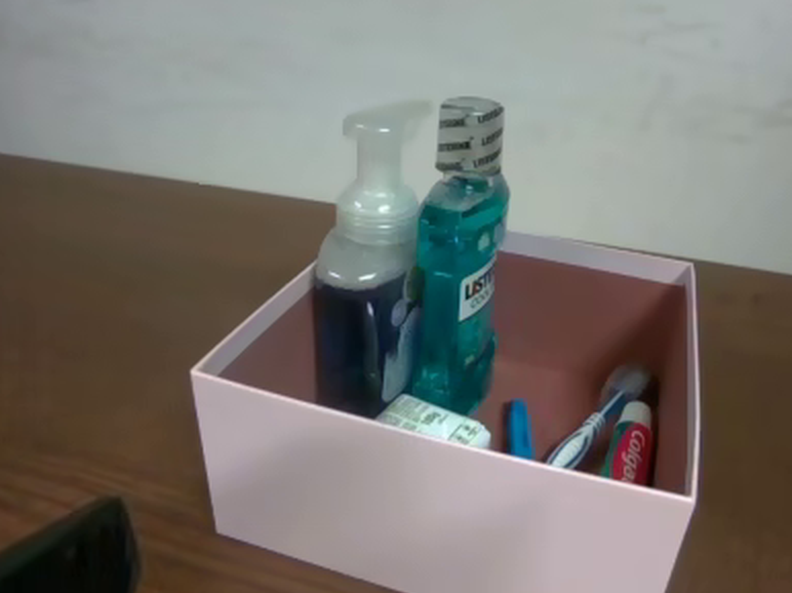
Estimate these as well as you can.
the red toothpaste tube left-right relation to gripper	right
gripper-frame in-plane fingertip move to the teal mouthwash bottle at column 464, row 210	right 0.3 cm, down 2.6 cm
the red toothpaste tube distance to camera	34.2 cm
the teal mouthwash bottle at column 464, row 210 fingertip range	23.1 cm
